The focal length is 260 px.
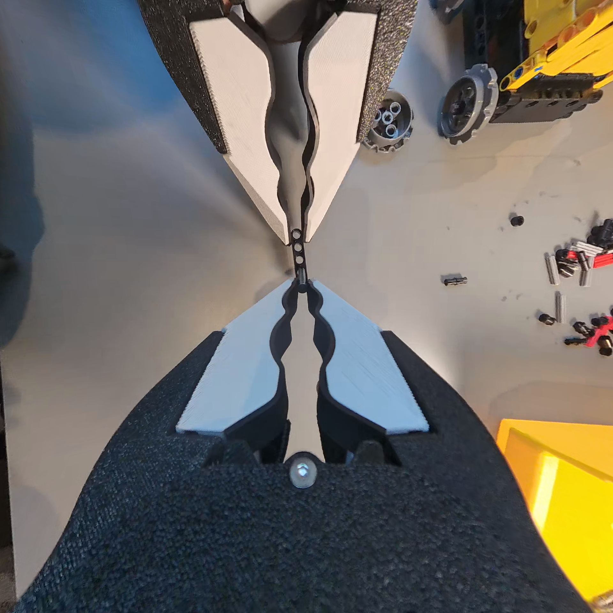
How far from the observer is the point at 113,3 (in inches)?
6.10

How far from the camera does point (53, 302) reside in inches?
6.70

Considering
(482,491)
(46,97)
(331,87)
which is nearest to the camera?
(482,491)

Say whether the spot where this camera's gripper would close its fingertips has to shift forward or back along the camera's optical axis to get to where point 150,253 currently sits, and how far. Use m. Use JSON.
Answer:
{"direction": "forward", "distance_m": 0.020}

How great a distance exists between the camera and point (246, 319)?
10.1 centimetres

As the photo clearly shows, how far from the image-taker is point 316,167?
4.96 inches

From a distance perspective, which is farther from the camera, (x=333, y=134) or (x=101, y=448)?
(x=101, y=448)

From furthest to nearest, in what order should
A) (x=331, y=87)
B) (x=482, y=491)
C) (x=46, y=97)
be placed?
1. (x=46, y=97)
2. (x=331, y=87)
3. (x=482, y=491)

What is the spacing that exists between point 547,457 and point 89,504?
0.754 ft

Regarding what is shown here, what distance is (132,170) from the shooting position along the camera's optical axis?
166mm

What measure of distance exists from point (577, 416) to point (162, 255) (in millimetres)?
360

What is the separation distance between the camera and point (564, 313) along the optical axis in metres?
0.205

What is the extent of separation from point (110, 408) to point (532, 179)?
13.87 inches

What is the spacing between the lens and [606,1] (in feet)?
0.368

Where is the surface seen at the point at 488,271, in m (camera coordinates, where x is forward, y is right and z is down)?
(0.199, 0.141, -0.027)

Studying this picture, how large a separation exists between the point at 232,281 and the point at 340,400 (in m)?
0.133

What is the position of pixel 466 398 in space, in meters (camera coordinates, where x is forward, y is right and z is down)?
(0.210, 0.131, 0.075)

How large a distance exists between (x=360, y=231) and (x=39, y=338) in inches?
9.07

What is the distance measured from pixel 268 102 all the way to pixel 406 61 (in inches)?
5.48

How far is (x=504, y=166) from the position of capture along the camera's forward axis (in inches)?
7.52

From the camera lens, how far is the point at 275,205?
0.138m

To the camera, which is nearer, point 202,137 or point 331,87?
point 331,87

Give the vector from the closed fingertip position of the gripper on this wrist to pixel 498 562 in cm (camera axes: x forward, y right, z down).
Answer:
(-11.2, 3.1, 5.5)

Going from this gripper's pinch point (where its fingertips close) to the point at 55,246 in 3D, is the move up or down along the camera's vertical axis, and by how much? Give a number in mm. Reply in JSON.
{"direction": "up", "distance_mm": 25}

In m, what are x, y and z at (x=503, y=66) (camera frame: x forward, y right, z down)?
(0.160, 0.122, -0.149)

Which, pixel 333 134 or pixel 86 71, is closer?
pixel 333 134

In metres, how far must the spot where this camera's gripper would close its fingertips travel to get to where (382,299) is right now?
0.071
